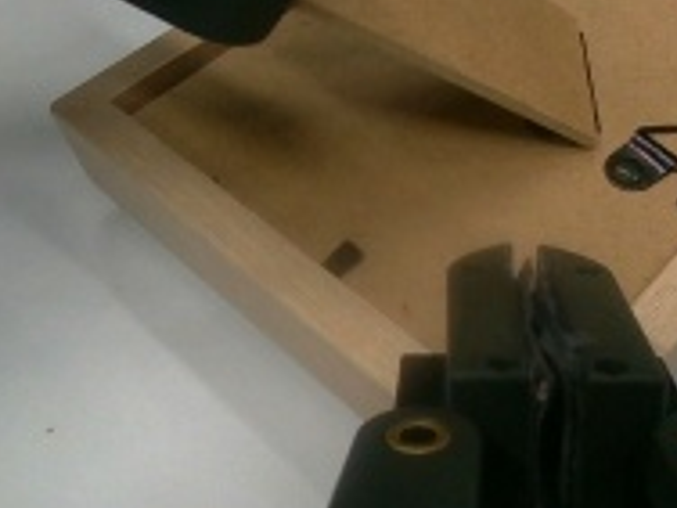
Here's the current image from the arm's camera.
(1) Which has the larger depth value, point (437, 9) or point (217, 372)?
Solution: point (217, 372)
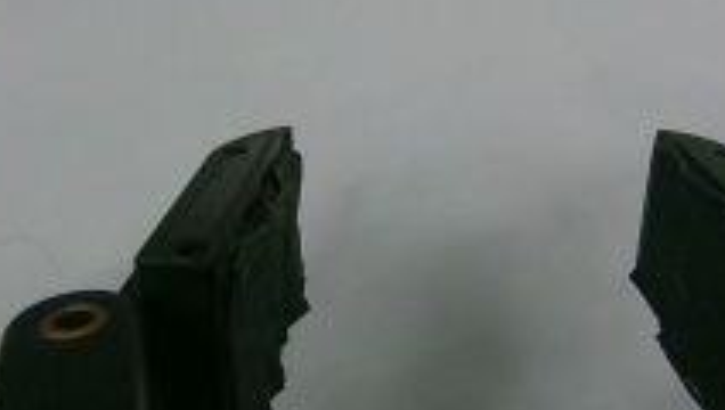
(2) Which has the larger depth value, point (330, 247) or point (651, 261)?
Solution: point (330, 247)
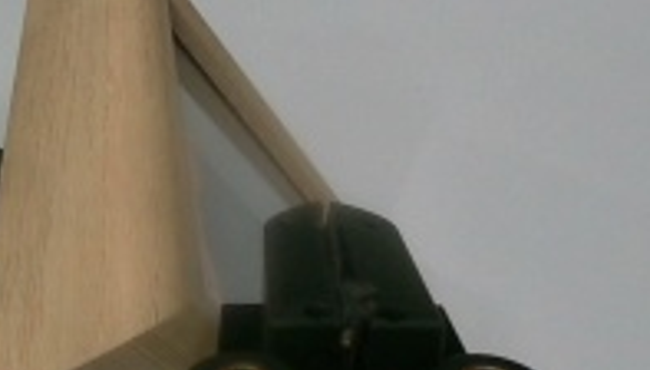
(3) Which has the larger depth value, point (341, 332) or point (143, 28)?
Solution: point (143, 28)
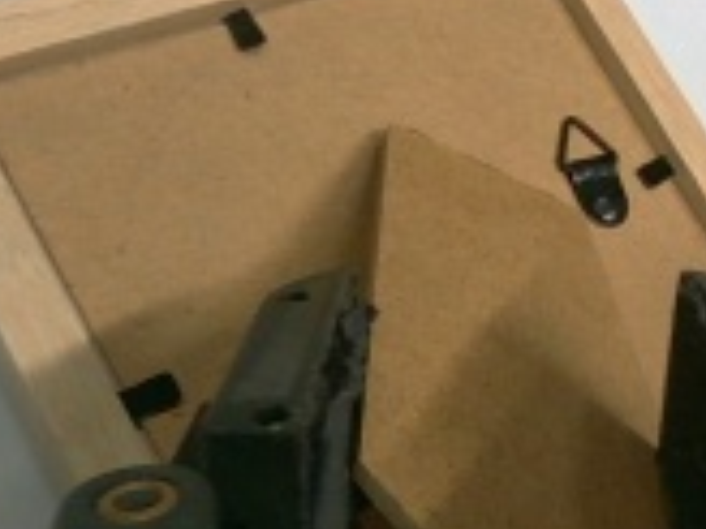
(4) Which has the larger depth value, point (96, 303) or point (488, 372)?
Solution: point (96, 303)
